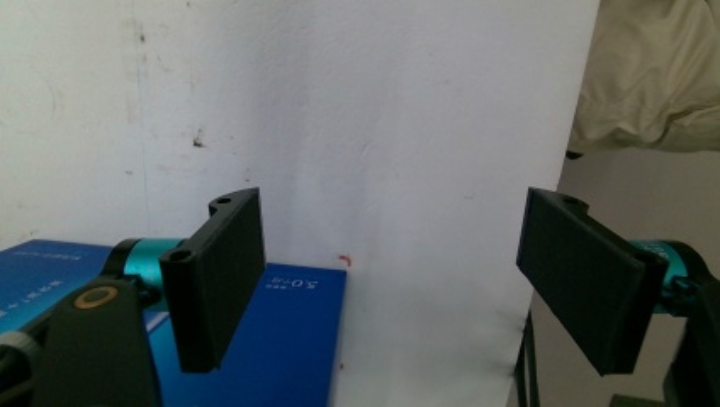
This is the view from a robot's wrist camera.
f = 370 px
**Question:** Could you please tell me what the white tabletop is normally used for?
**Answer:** It is normally used for placing things on and working at.

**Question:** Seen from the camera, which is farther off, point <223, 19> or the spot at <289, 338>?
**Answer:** point <223, 19>

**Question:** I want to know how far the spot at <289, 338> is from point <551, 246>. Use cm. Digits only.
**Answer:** 14.6

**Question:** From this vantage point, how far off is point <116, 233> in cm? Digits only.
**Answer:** 27.6

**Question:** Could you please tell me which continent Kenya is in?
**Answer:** Kenya is in Africa.

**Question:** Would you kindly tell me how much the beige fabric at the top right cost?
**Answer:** I'm sorry, but I can't tell what the fabric cost from the photo.

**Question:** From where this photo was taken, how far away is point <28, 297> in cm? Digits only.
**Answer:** 20.4

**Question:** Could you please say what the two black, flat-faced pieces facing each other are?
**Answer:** They are the jaws of a gripper.

